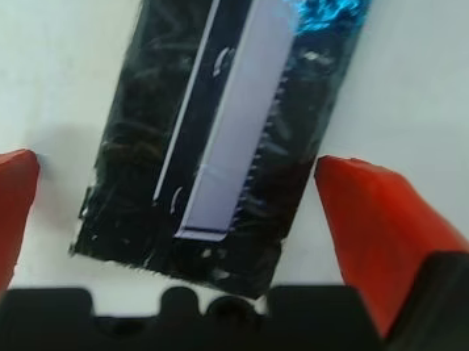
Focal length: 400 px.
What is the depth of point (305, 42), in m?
0.10
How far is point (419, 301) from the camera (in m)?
0.08
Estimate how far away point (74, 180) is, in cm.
12.3
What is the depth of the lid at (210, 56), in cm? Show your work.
Actual span ≈ 5.4 cm
Edge pixels: (133, 34), (335, 93)
Apparent span = √((335 - 133)² + (93 - 34)²) = 210 px
Distance from the camera = focal length · actual span / apparent span = 400 · 5.4 / 210 = 10.3 cm
